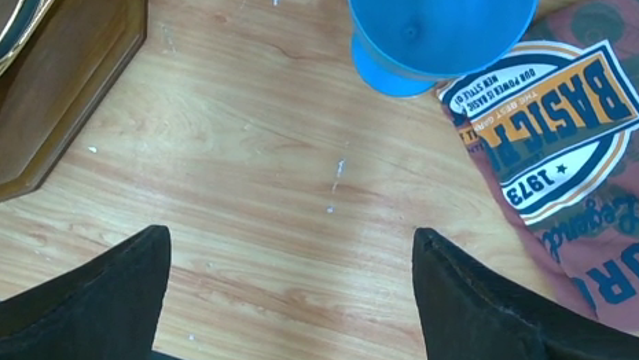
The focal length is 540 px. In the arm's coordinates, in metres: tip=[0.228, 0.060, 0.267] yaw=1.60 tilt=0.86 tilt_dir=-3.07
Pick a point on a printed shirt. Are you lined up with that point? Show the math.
Printed shirt: at (608, 132)
Where the gripper would land if it went straight down: (320, 193)
Error right in the image ≈ 0.196 m
Error up in the image ≈ 0.043 m
Image right, in the arm's axes = (cos(yaw), sin(yaw)) = (cos(1.60), sin(1.60)) = (-0.029, 1.000)
Image up, in the arm's axes = (-sin(yaw), cos(yaw)) = (-1.000, -0.029)
Move = error right × image right + error up × image up = 0.196 × (-0.029, 1.000) + 0.043 × (-1.000, -0.029) = (-0.049, 0.195) m
New position = tip + move = (0.228, 0.060) + (-0.049, 0.195) = (0.179, 0.255) m
Length of the move = √((-0.049)² + 0.195²) = 0.201 m
Lined up (within 0.02 m)? 0.201 ≥ 0.02, so no
